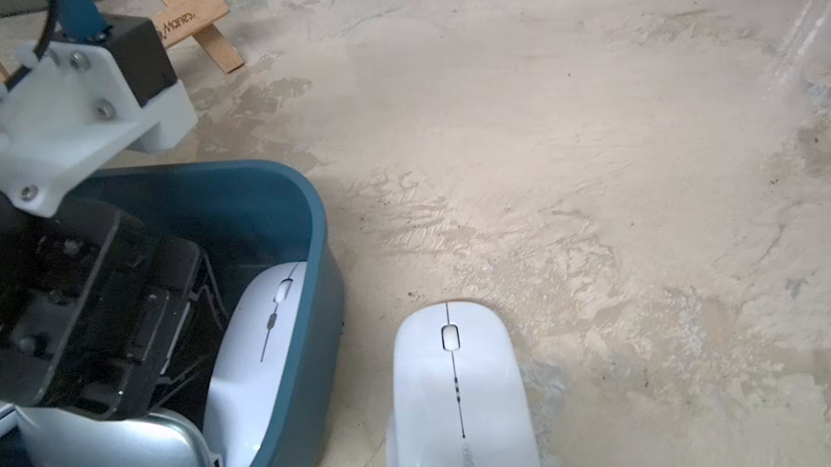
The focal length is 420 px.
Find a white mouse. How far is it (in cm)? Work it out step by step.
Position in the image: (255, 346)
Edges: (224, 465), (275, 266)
Size in pixels = √((275 − 224)² + (465 − 266)²) = 205 px
Physical size ≈ 9.8 cm
Distance = focal length × physical size / size in pixels = 420 × 9.8 / 205 = 20.1 cm
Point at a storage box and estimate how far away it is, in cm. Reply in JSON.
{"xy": [222, 195], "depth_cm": 22.0}
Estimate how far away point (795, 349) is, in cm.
19.4
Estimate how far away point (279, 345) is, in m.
0.200
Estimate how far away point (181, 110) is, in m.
0.202
